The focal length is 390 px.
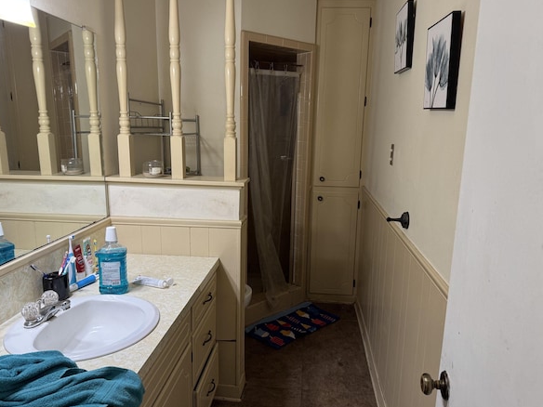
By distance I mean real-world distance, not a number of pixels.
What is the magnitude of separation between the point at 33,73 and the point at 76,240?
0.64 m

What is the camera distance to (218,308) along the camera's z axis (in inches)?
78.6

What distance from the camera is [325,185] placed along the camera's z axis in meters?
3.19

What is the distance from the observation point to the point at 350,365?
8.11 feet

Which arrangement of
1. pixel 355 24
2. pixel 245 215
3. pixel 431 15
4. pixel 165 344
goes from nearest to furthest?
pixel 165 344 → pixel 431 15 → pixel 245 215 → pixel 355 24

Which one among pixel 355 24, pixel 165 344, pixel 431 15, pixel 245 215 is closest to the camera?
pixel 165 344

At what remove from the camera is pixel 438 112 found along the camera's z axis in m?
1.35

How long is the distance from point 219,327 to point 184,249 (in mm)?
469

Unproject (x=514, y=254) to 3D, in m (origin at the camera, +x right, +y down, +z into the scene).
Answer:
(0.34, 0.07, 0.54)

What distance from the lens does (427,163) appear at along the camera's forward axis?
145cm

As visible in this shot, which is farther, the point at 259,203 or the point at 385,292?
the point at 259,203

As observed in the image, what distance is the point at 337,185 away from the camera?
318 centimetres

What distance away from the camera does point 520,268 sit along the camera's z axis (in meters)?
0.52

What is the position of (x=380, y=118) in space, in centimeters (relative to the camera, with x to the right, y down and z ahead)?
(71, -55, 252)

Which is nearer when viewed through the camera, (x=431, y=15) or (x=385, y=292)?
(x=431, y=15)

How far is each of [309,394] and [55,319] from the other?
1507 mm

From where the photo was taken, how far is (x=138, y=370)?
990 millimetres

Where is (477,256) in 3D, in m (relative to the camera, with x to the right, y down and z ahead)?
(0.36, 0.09, 0.67)

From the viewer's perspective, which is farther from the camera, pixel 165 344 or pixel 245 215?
pixel 245 215

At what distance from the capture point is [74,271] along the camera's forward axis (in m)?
1.46

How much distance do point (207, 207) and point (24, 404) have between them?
1191 millimetres

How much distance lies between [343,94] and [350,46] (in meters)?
0.35

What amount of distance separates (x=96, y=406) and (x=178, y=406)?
27.0 inches
